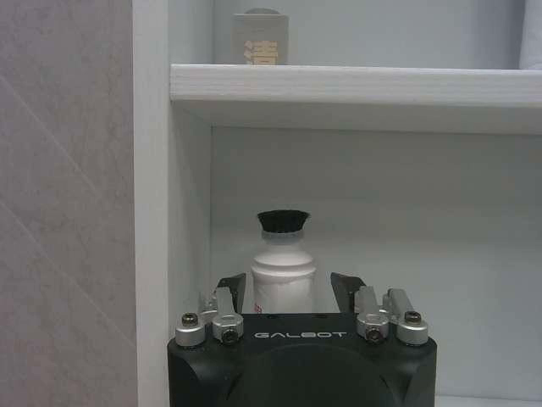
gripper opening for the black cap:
1.3 centimeters
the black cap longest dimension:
2.7 centimeters
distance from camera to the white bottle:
19.4 centimeters
